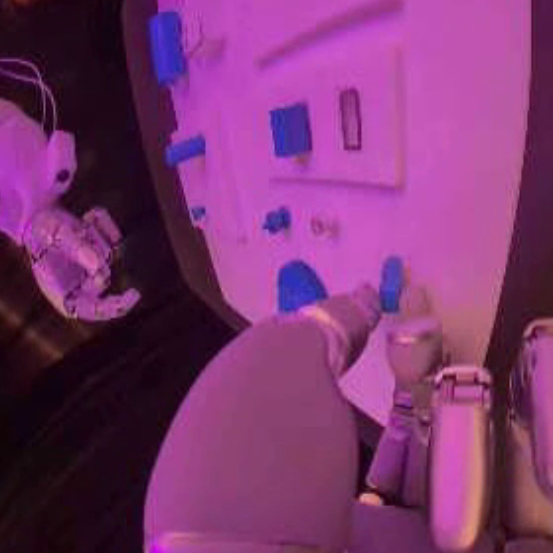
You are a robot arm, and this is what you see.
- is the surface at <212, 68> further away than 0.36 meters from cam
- No
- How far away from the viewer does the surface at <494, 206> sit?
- 0.085 meters
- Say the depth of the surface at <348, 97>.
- 0.121 meters
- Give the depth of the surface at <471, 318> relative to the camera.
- 0.109 meters
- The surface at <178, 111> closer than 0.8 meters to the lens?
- Yes
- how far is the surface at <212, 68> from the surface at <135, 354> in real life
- 1.089 meters
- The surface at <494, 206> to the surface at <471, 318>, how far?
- 0.049 meters
